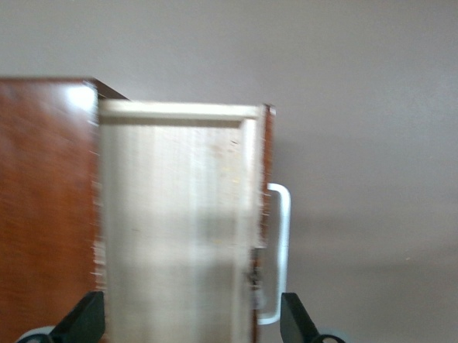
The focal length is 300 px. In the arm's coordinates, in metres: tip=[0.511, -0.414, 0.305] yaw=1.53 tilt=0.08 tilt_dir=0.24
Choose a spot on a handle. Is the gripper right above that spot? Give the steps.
Handle: pixel (286, 201)
Spot straight below the gripper: (200, 214)
Offset right in the image: about 0.104 m
Offset up in the image: about 0.012 m
Image right, in the arm's axes = (cos(yaw), sin(yaw)) = (cos(1.53), sin(1.53)) = (0.041, 0.999)
Image up, in the arm's axes = (-sin(yaw), cos(yaw)) = (-0.999, 0.041)
Move = offset right * image right + offset up * image up = 0.104 * (0.041, 0.999) + 0.012 * (-0.999, 0.041) = (-0.008, 0.104) m
Goal = tip + move = (0.511, -0.414) + (-0.008, 0.104) = (0.503, -0.310) m
Length of the move = sqrt((-0.008)^2 + 0.104^2) = 0.104 m
Lined up (within 0.02 m)? 0.104 >= 0.02, so no
